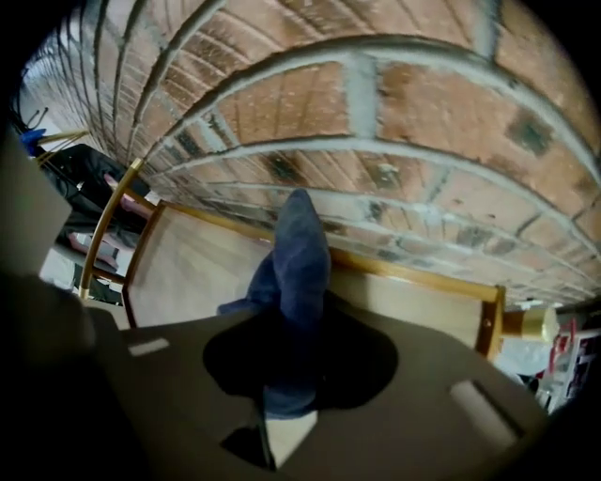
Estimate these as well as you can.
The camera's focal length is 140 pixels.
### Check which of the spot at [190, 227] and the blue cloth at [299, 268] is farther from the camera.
The spot at [190, 227]

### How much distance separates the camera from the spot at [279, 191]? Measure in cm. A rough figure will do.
19 centimetres

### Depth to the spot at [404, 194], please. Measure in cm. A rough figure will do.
11 centimetres

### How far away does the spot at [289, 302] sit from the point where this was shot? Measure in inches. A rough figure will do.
3 inches

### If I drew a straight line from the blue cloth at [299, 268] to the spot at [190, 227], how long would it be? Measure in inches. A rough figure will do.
9 inches

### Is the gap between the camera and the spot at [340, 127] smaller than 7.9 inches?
Yep

